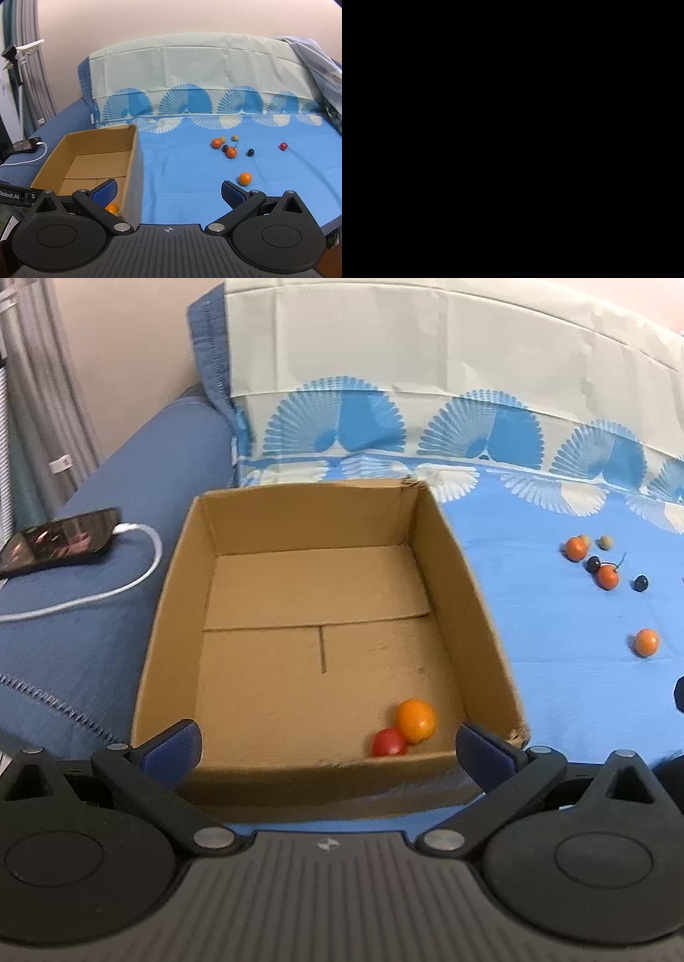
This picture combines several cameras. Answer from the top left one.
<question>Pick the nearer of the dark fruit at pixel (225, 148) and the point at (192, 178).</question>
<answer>point at (192, 178)</answer>
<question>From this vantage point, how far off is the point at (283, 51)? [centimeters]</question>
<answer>63</answer>
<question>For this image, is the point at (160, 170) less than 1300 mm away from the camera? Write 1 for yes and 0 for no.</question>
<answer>1</answer>
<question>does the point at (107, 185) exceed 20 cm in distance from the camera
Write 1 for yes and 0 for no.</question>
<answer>0</answer>
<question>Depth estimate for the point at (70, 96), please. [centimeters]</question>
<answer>98</answer>
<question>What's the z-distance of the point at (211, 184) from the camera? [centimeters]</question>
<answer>44</answer>
